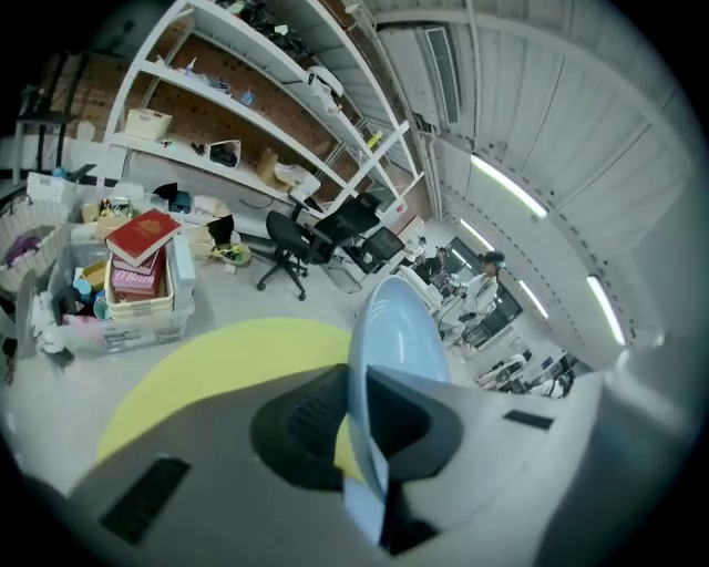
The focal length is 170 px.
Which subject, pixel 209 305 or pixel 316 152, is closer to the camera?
pixel 209 305

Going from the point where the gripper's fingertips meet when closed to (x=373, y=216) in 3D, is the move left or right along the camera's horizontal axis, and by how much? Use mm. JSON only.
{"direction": "right", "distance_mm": 171}

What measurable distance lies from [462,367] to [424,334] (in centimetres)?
481.9

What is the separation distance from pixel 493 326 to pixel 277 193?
6479 mm

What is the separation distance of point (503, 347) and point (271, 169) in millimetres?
6746

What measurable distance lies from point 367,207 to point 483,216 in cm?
374.3

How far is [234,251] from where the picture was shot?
3.807 feet

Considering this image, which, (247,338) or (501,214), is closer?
(247,338)

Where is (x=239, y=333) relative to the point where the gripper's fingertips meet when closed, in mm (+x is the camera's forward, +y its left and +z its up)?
(97, 167, -16)

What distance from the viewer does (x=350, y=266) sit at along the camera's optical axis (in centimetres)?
301.0

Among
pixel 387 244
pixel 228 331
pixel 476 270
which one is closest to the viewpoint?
pixel 228 331

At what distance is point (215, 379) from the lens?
14.4 centimetres

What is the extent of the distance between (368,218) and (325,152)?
4.118ft

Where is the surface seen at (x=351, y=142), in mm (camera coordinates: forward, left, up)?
(1460, 6, 1508)

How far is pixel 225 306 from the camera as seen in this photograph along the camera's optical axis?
0.91 meters

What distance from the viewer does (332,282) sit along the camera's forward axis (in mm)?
2138

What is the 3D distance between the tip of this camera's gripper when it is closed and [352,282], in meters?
2.46

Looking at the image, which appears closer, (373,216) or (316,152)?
(373,216)

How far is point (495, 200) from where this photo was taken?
2450mm

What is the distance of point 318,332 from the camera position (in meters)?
0.32

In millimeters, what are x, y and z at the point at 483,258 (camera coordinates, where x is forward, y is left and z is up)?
(1340, -1238, 247)

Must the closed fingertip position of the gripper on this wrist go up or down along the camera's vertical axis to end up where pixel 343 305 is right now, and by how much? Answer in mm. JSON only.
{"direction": "down", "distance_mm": 187}

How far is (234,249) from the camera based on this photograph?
1.17 m

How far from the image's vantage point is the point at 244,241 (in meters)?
1.41

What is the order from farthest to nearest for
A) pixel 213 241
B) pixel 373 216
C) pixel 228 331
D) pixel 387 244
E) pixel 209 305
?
1. pixel 387 244
2. pixel 373 216
3. pixel 213 241
4. pixel 209 305
5. pixel 228 331

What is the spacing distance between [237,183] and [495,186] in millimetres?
3849

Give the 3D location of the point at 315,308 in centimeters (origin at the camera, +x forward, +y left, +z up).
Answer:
(154.1, 34.8, -22.3)
